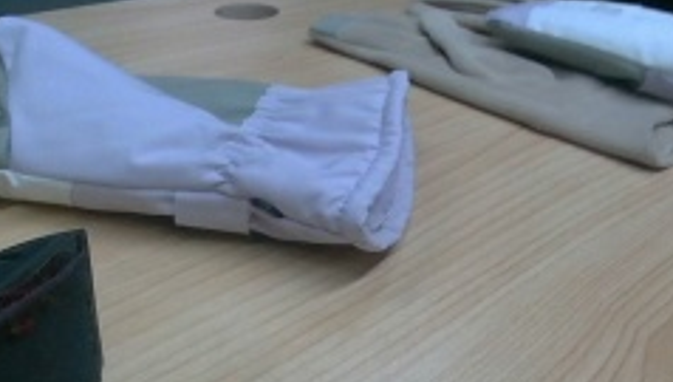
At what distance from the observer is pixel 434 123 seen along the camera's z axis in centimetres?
31.8

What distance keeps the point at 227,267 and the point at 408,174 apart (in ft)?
0.264

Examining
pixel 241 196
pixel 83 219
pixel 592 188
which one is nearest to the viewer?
pixel 241 196

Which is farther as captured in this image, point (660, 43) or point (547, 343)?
point (660, 43)

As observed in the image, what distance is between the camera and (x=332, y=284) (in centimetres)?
20.5

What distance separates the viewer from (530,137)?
30.6cm

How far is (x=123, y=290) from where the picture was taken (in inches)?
7.82

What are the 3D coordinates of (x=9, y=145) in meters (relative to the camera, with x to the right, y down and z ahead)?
(-0.121, -0.016, 0.228)

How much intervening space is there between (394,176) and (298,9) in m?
0.322

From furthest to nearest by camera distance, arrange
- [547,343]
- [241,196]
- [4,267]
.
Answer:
1. [241,196]
2. [547,343]
3. [4,267]

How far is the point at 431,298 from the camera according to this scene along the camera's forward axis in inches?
7.85

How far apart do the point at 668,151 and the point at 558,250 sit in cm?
10.4

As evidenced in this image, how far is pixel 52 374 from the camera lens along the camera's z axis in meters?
0.071

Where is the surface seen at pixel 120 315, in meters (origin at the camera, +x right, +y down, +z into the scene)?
(-0.067, 0.039, 0.188)

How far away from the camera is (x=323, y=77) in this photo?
0.370m

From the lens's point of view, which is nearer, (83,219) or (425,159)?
(83,219)

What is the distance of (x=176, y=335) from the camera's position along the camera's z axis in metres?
0.182

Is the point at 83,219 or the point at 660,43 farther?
the point at 660,43

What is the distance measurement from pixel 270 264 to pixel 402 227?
49mm

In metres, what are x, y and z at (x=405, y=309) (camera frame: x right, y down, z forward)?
(0.022, 0.038, 0.195)

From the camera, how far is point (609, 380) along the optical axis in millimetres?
171

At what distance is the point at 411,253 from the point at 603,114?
14.8cm

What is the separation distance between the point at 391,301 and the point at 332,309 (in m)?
0.020
